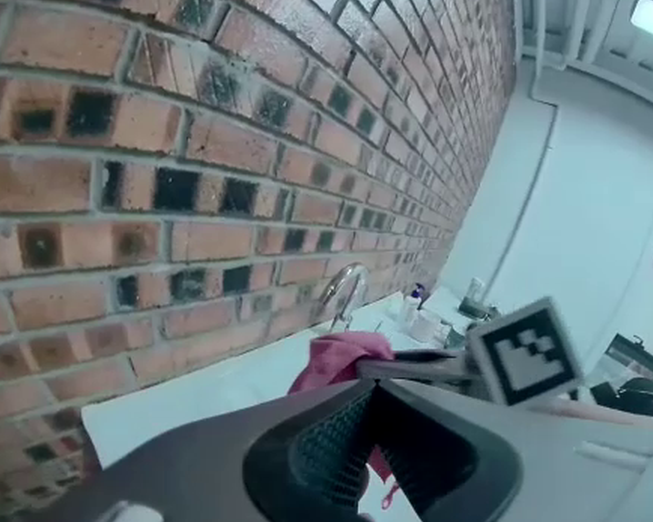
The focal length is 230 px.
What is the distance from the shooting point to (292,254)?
40.6 centimetres

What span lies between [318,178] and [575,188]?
69.49 inches

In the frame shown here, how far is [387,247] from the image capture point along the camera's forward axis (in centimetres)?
68.1

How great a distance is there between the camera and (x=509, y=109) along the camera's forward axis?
114.6cm

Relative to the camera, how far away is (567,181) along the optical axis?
0.957 meters

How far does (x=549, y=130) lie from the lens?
0.986 m

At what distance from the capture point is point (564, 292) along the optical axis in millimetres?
1012

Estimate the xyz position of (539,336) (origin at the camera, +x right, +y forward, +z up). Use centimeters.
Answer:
(13.0, 9.8, -4.6)

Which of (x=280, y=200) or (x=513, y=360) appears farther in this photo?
(x=280, y=200)

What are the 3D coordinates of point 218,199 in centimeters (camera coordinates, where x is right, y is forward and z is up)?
(-13.2, 27.0, 7.5)

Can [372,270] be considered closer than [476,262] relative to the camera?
Yes

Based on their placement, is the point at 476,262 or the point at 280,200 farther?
the point at 476,262

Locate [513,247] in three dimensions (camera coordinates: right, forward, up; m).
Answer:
(1.262, 1.224, 0.112)

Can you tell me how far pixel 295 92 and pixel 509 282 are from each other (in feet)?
5.483

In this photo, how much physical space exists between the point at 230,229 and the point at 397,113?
399mm

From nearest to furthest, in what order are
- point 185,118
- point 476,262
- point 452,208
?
point 185,118
point 452,208
point 476,262

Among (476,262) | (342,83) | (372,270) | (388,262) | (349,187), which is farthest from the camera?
(476,262)

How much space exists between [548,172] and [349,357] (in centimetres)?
180.8

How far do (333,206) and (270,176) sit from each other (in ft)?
0.487

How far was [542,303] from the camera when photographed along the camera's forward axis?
3.98 inches

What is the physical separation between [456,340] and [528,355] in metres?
0.683

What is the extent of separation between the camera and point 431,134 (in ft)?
1.821

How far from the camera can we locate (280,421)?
0.226ft
